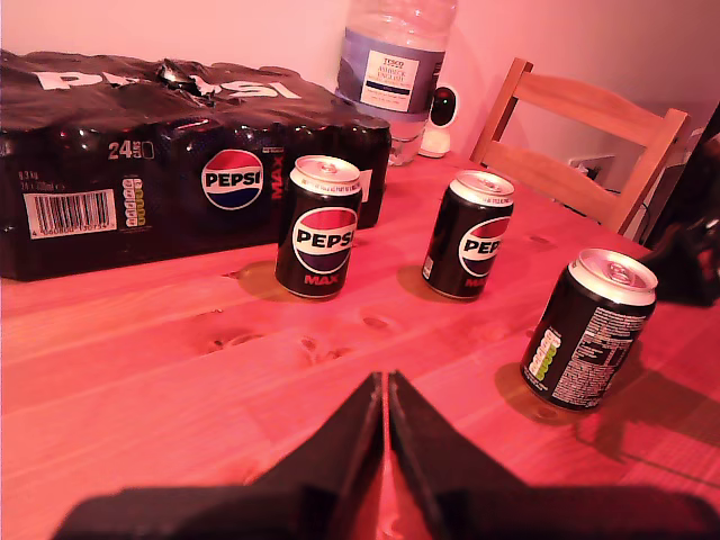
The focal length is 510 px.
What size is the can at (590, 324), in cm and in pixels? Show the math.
Actual span ≈ 12.1 cm
Edges: (552, 402), (625, 256)
Apparent span = √((625 - 552)² + (402 - 256)²) = 163 px
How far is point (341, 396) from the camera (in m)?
0.363
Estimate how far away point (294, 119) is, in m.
0.504
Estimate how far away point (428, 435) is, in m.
0.095
